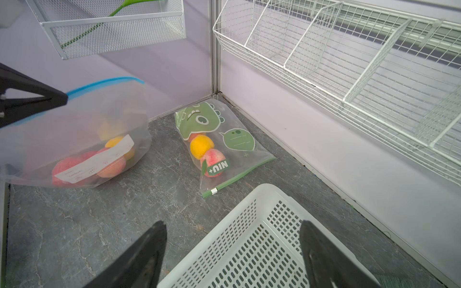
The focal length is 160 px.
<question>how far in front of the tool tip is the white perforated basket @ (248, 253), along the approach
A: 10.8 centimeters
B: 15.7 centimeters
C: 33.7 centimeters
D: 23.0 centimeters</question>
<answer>B</answer>
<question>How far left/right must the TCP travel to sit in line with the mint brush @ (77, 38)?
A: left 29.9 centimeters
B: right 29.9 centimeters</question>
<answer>A</answer>
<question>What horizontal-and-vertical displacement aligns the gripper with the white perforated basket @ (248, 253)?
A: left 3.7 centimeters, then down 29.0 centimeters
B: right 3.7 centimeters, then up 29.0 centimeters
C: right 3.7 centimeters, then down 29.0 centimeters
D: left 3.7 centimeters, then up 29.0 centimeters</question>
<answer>C</answer>
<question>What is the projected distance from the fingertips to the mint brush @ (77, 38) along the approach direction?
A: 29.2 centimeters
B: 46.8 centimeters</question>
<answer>A</answer>
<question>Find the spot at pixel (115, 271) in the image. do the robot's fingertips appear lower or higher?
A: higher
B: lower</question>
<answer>A</answer>
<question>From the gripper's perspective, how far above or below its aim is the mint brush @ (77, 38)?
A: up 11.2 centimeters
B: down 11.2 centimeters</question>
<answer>A</answer>
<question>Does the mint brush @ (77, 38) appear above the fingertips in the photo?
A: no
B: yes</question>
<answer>B</answer>
